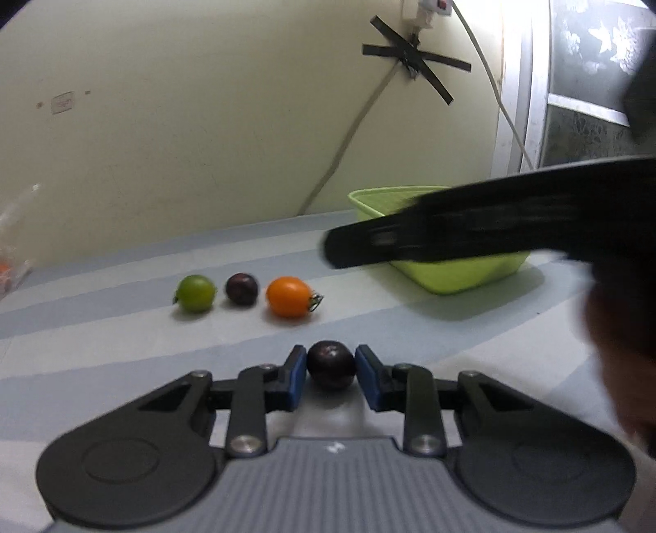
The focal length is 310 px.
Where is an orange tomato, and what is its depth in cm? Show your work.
Location: (289, 301)
Opposite edges: (271, 283), (309, 315)
Apparent size = sqrt((309 - 271)^2 + (315 - 283)^2) = 50 px
Real size: about 3.5 cm
Depth = focal length * real size / apparent size = 310 * 3.5 / 50 = 21.7 cm
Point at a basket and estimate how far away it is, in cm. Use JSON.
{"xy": [451, 279], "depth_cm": 23.3}
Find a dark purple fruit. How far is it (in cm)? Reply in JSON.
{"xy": [331, 365], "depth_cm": 14.4}
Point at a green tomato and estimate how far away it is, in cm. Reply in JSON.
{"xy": [196, 293], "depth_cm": 20.8}
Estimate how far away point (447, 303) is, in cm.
23.8
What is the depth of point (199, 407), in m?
0.076
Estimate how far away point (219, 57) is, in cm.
28.1
